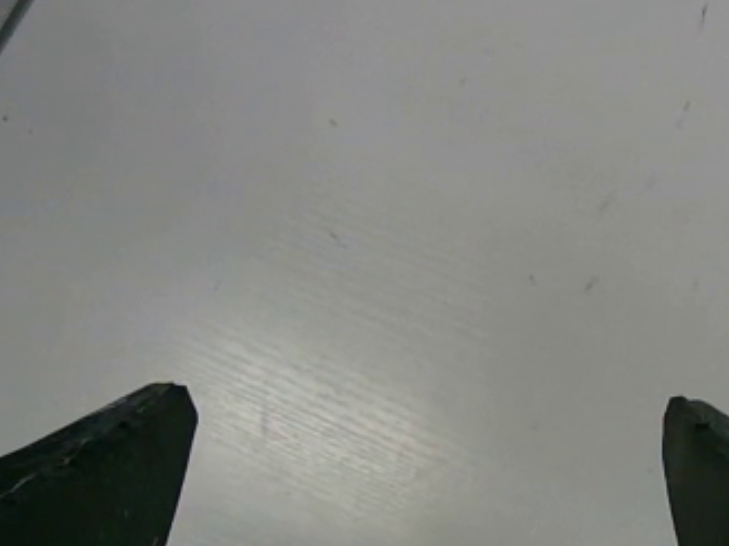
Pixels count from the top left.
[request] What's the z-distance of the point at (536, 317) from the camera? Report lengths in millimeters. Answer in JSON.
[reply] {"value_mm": 385}
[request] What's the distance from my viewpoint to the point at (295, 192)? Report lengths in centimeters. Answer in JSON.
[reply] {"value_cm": 40.0}
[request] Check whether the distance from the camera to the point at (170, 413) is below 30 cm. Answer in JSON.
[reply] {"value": true}
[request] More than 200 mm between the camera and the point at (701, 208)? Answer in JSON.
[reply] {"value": true}
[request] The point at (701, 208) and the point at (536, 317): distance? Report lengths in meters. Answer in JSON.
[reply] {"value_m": 0.098}
